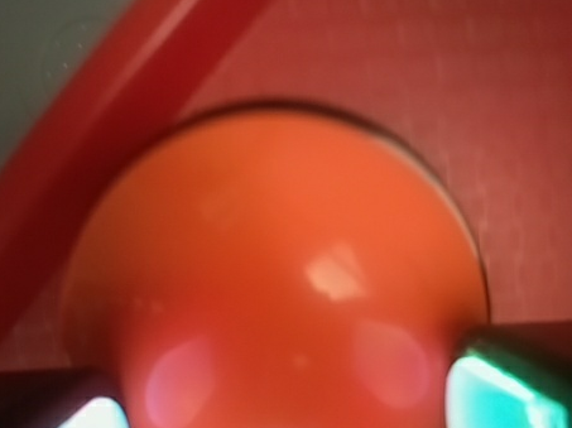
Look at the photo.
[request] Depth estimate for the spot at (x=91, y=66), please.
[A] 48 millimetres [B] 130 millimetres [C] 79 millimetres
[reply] [C]
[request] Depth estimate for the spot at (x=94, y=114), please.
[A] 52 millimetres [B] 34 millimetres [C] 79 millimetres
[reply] [C]
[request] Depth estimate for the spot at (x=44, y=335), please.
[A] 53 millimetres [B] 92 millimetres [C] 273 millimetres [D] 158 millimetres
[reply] [B]
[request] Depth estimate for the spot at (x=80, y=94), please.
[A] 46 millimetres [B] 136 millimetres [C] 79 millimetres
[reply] [C]
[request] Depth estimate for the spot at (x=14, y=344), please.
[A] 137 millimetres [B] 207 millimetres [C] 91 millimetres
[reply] [C]
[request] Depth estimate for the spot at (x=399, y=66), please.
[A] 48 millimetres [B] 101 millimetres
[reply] [B]
